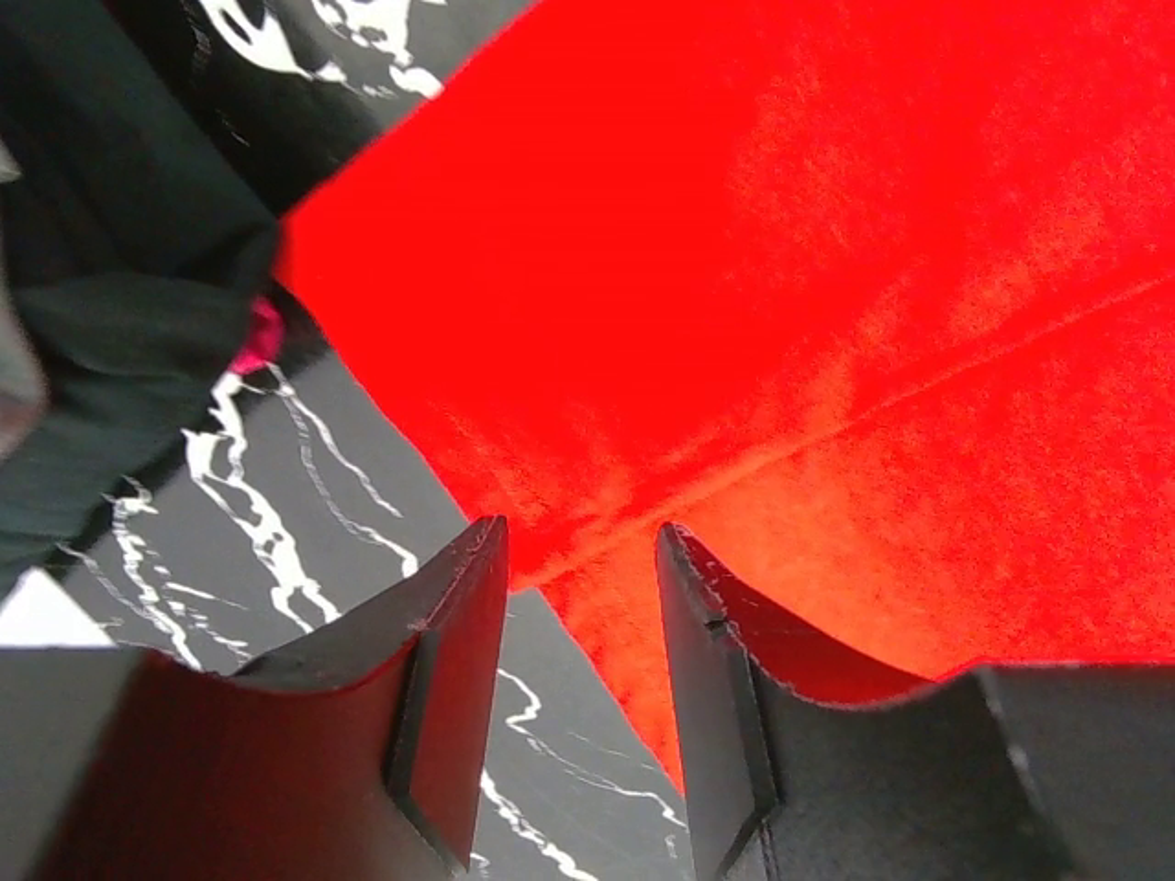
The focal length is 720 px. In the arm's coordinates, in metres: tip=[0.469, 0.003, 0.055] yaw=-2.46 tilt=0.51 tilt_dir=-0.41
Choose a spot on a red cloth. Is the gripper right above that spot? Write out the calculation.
Red cloth: pixel (797, 279)
Going straight down, the gripper lands at: (620, 464)
Error right in the image ~ 0.038 m
Error up in the image ~ 0.049 m
Image right, in the arm's axes = (cos(yaw), sin(yaw)) = (cos(-2.46), sin(-2.46)) = (-0.777, -0.630)
Image up, in the arm's axes = (-sin(yaw), cos(yaw)) = (0.630, -0.777)
Move = error right * image right + error up * image up = 0.038 * (-0.777, -0.630) + 0.049 * (0.630, -0.777) = (0.001, -0.062) m
Target = tip + move = (0.469, 0.003) + (0.001, -0.062) = (0.470, -0.059) m
Distance to move = sqrt(0.001**2 + (-0.062)**2) = 0.062 m
Lined up (within 0.02 m)? 0.062 >= 0.02, so no
